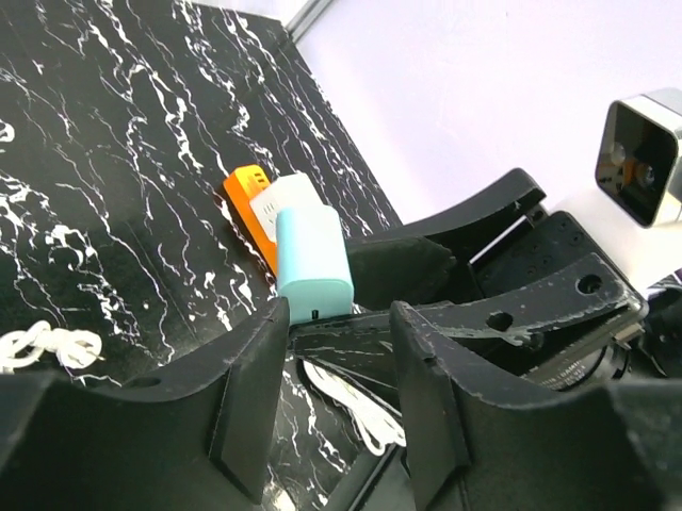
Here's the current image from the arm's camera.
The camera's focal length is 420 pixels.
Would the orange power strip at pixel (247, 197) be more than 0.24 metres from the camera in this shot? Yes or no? yes
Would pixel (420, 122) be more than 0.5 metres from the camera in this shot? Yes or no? yes
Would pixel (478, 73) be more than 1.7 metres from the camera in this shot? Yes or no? no
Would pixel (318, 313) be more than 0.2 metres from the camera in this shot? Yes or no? no
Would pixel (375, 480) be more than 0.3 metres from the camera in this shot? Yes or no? yes
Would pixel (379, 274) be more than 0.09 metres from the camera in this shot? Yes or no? yes
